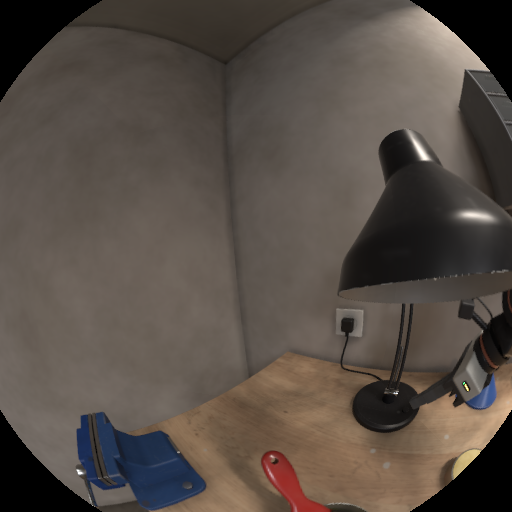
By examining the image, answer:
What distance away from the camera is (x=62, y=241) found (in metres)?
0.30

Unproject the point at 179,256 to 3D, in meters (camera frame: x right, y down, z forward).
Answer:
(-0.271, 0.002, 0.599)

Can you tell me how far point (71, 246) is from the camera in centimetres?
32.7

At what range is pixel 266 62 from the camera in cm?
55.3

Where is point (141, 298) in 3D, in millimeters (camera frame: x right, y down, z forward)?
(-368, 137, 487)

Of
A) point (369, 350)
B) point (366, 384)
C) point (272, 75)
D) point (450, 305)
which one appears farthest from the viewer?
point (272, 75)

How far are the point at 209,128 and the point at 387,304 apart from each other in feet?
3.29

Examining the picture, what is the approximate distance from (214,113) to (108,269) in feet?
2.90

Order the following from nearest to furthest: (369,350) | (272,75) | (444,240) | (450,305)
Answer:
1. (444,240)
2. (450,305)
3. (369,350)
4. (272,75)

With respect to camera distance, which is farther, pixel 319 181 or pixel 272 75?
pixel 272 75

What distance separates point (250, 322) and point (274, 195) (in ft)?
1.72

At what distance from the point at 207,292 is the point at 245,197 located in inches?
16.19

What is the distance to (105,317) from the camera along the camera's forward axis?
0.39 meters

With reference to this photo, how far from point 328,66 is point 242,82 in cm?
54.5

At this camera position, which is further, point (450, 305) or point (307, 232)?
point (307, 232)

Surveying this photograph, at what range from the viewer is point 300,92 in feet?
1.56

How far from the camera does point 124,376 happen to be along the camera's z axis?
1.274ft

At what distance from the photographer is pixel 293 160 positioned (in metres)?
0.54

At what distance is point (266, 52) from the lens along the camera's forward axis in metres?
0.54

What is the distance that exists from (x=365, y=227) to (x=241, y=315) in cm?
76.0

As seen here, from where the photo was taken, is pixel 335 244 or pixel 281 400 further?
pixel 335 244

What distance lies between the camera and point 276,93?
548mm

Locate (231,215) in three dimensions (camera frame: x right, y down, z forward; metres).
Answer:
(-0.109, -0.180, 0.782)
